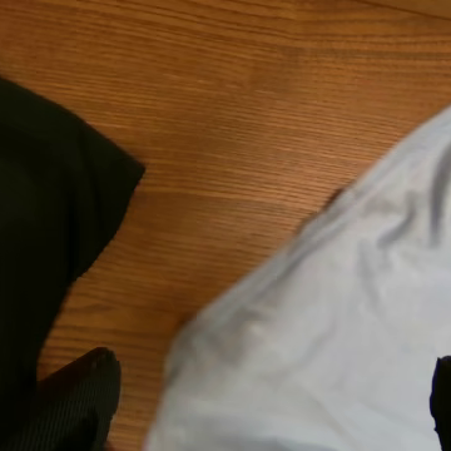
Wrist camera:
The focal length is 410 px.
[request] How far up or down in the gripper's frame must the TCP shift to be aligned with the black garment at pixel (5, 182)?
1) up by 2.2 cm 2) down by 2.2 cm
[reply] 2)
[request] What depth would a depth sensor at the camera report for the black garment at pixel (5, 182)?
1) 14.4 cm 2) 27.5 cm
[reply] 2)
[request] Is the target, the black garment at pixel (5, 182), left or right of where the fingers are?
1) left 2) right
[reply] 1)
